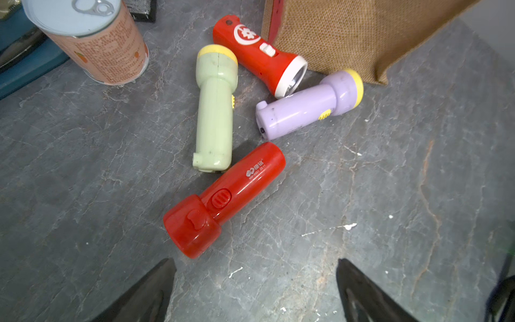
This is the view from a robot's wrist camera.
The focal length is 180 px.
1. Roughly how long would you say the pale green flashlight near (x=214, y=111) is (cm)? Return JSON.
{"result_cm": 12.1}
2. Is the gray table near (x=84, y=167) or is the red flashlight near (x=225, y=198) the farther one from the camera? Return JSON.
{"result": "gray table"}
3. What distance is there between the can near (x=98, y=42) and the gray table near (x=84, y=167) (cm)? Return JSON.
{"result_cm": 11.4}
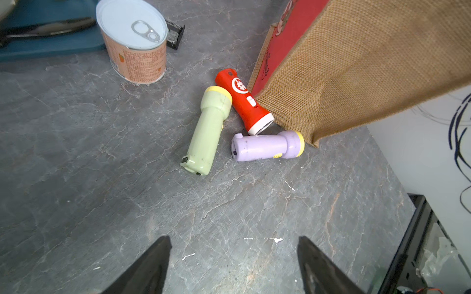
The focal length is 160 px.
4. Roughly how long would you say the green flashlight near (x=207, y=132) is (cm)? Return JSON.
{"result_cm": 12.1}
5. What distance is there between the lilac flashlight near (x=266, y=146) and the green flashlight near (x=207, y=132) (cm)? Return JSON.
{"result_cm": 9.4}
